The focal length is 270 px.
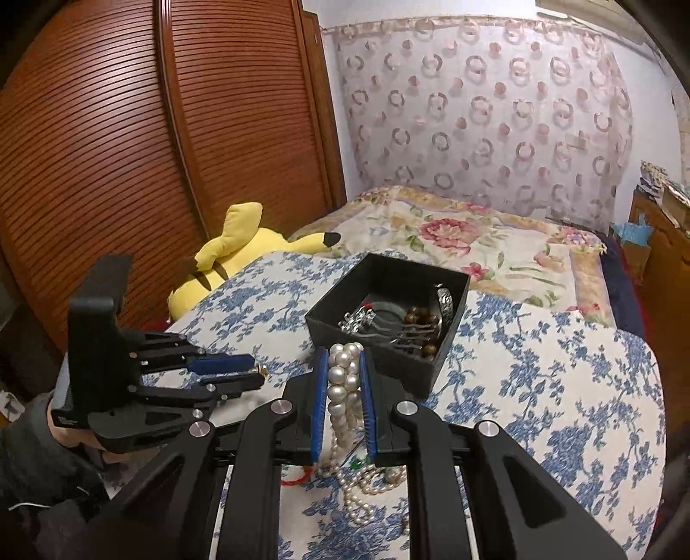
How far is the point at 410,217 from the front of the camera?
119.8 cm

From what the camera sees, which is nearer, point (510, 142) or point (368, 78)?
point (510, 142)

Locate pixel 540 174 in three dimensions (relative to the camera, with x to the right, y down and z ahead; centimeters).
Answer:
(139.7, -82.9, 136.9)

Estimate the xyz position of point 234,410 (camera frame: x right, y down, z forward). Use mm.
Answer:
(-111, 122, 235)

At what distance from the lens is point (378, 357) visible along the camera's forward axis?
21.6 cm

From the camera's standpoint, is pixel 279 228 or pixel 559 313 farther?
pixel 279 228

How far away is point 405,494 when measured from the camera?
15.4cm

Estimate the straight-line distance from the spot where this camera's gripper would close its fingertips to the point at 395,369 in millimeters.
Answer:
99

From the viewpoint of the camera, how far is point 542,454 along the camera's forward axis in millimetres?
144

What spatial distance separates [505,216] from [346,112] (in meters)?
1.608

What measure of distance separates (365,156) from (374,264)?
2.105 meters

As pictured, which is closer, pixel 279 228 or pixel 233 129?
pixel 233 129

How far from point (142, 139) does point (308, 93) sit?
81.7 centimetres

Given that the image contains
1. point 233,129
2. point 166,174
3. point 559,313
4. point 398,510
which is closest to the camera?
point 398,510

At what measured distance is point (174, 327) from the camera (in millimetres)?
359

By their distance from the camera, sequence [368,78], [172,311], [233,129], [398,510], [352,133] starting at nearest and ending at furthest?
1. [398,510]
2. [172,311]
3. [233,129]
4. [368,78]
5. [352,133]

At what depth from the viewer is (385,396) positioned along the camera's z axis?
88mm

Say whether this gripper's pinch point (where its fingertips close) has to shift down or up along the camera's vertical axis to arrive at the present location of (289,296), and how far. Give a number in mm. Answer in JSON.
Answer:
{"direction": "up", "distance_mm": 29}

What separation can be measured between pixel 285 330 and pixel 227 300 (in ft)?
0.459

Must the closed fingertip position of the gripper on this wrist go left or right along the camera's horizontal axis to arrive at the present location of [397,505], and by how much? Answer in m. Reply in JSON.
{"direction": "right", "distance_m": 0.039}

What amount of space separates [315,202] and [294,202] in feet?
0.486

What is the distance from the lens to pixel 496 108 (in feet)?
4.223

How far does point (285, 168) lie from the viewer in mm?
1078

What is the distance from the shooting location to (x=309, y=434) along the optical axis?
0.071 meters

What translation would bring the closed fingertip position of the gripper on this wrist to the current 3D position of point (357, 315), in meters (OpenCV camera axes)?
(0.015, -0.009, 0.167)

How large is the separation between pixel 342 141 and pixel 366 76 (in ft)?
2.089

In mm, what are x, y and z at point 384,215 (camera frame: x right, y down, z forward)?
(191, -352, 1197)
